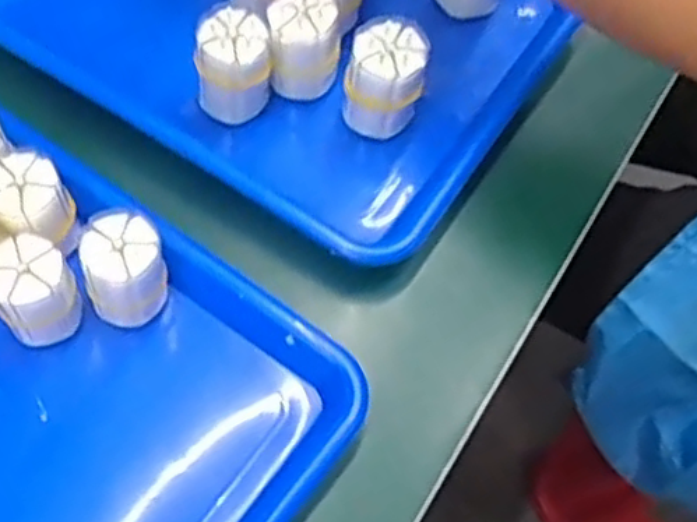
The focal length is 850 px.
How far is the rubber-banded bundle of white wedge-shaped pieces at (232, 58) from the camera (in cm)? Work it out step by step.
Edges: (226, 4), (239, 125)
Physical size ~ 6.7 cm
Apparent size = sqrt((239 - 226)**2 + (125 - 4)**2) = 122 px
Distance from the camera = focal length * physical size / apparent size = 850 * 6.7 / 122 = 46.7 cm
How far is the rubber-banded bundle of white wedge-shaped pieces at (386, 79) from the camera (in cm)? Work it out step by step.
Edges: (395, 17), (373, 140)
Physical size ~ 6.7 cm
Apparent size = sqrt((395 - 373)**2 + (140 - 17)**2) = 125 px
Distance from the camera = focal length * physical size / apparent size = 850 * 6.7 / 125 = 45.6 cm
